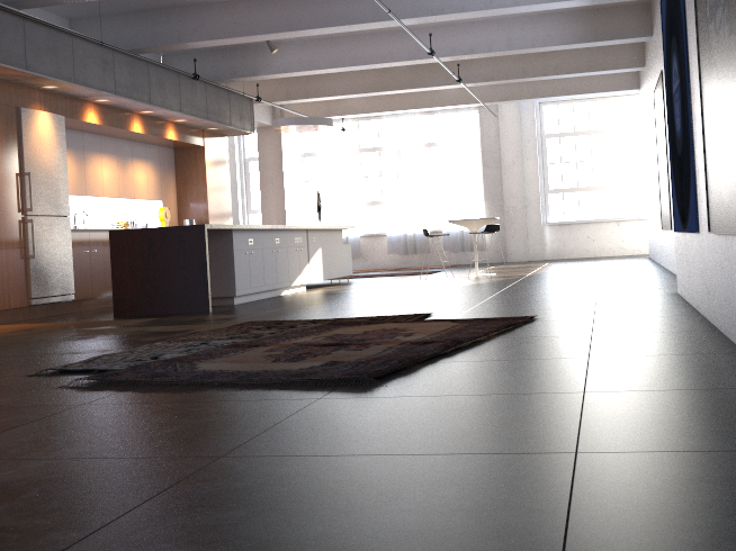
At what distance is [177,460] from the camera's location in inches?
124

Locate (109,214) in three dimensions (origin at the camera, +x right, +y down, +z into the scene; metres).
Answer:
(-3.88, -0.92, 15.00)

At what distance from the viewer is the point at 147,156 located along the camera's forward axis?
51.9 feet

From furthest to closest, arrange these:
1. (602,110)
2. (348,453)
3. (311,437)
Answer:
(602,110)
(311,437)
(348,453)

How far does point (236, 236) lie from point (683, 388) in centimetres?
866

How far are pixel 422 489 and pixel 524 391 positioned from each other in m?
1.57

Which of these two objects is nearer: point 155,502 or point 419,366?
point 155,502

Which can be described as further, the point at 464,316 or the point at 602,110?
the point at 602,110

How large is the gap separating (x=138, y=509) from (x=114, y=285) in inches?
347

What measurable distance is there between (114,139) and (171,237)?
4.45m

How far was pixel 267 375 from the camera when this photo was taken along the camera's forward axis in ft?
16.2

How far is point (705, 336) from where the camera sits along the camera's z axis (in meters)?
5.66

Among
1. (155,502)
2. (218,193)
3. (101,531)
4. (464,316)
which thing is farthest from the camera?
(218,193)

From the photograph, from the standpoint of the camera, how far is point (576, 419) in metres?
3.42

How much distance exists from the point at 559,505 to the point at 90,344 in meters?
5.88

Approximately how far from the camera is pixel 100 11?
13294mm

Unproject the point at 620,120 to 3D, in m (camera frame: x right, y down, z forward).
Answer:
(5.94, -3.64, 23.24)

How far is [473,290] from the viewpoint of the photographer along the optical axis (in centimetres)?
1200

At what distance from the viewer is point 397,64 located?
15.8m

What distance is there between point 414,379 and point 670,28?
4.89 m

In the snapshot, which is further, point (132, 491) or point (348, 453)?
point (348, 453)

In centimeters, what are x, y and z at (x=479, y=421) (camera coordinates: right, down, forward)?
(39, 51, 351)

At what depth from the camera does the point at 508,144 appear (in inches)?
925
